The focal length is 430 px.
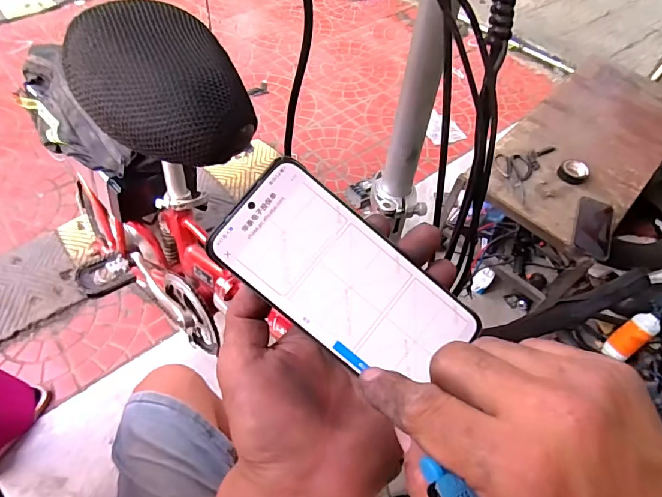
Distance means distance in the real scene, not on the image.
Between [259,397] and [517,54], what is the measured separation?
2340 mm

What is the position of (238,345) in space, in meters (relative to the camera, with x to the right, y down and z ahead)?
(-0.051, 0.054, 0.237)

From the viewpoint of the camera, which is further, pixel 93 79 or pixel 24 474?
pixel 24 474

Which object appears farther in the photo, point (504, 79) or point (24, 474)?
point (504, 79)

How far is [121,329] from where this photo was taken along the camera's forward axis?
1137 mm

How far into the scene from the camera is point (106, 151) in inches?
29.58

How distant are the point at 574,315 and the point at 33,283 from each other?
4.368 ft

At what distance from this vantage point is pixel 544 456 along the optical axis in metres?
0.14

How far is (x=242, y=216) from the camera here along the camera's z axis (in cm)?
24.6

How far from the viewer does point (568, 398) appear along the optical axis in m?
0.15

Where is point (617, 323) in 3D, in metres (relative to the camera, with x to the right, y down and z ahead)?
(0.808, 0.210, 1.203)

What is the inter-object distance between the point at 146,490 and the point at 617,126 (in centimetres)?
143.3

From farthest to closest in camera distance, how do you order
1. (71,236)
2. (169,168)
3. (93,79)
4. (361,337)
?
1. (71,236)
2. (169,168)
3. (93,79)
4. (361,337)

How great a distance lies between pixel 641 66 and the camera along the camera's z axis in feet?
6.22

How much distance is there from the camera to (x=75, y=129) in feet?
2.57

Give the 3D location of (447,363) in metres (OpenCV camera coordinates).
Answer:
(0.052, 0.051, 0.189)

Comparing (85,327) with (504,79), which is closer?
(85,327)

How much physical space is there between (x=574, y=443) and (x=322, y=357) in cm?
13.9

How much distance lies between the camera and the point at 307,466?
21.2 cm

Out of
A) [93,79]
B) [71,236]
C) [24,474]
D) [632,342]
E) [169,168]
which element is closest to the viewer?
[93,79]

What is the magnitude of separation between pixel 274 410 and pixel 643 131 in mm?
1417

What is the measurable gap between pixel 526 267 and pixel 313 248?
1.26m

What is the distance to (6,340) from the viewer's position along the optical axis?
1107 millimetres
